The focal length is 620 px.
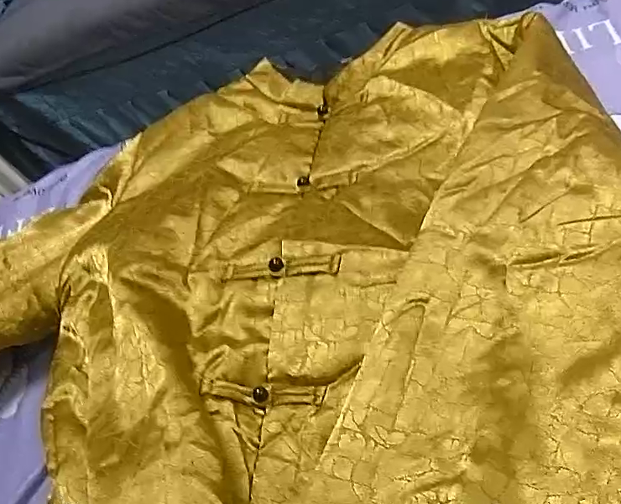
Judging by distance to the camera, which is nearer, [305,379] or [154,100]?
[305,379]

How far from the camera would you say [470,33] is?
1.603 ft

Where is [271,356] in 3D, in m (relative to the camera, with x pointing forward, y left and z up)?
(0.374, 0.024, -0.064)

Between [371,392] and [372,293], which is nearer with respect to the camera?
[371,392]

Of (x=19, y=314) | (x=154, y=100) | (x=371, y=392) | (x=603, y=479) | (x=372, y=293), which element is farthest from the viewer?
(x=154, y=100)

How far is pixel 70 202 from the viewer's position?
0.631m

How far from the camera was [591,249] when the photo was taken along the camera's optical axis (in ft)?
1.010

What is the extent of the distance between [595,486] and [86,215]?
17.61 inches

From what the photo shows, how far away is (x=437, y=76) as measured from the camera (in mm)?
464

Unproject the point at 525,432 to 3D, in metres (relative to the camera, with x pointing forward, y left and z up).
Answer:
(0.265, -0.100, -0.079)

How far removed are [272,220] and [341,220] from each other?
0.188ft

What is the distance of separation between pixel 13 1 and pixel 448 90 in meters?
1.404

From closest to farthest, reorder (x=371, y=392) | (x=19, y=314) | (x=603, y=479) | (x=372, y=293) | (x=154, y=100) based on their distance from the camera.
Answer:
(x=603, y=479), (x=371, y=392), (x=372, y=293), (x=19, y=314), (x=154, y=100)

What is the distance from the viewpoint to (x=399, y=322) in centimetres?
33.0

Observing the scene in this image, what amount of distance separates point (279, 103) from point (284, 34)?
0.500 meters

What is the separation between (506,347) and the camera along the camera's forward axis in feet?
0.973

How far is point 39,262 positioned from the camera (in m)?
0.490

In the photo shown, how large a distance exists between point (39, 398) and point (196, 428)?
198 millimetres

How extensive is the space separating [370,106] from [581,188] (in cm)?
19.9

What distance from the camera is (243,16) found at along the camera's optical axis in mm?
970

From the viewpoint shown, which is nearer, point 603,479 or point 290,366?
point 603,479

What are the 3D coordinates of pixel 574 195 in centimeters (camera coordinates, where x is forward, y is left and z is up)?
(32.0, -14.4, 3.5)

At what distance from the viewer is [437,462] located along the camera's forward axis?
0.272 meters
